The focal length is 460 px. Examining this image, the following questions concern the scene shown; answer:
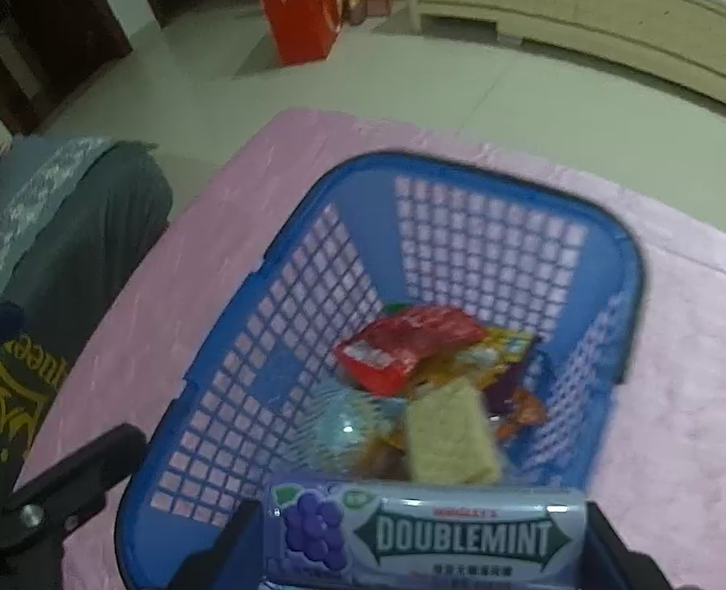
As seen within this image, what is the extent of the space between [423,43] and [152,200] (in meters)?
1.15

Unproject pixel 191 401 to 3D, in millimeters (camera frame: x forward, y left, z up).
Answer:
(198, 80, -46)

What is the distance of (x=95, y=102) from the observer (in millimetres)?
1932

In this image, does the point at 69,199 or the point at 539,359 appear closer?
the point at 539,359

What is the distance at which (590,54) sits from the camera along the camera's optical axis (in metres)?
1.25

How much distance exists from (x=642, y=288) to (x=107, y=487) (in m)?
0.22

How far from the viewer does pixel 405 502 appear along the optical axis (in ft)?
0.31

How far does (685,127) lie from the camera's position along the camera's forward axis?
1002mm

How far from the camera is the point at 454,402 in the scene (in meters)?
0.23

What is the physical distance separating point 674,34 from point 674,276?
1197 millimetres

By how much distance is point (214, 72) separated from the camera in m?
1.65

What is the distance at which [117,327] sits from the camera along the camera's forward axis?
0.40m

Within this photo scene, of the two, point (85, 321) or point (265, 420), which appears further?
point (85, 321)

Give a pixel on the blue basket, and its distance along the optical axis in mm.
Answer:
[630, 265], 185 mm

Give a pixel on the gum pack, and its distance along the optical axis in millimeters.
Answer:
[426,544], 89 millimeters

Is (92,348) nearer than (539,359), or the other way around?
(539,359)

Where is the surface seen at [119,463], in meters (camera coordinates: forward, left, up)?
(0.116, 0.074, -0.045)

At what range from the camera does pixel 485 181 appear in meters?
0.23

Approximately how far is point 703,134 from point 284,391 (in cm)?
133.1
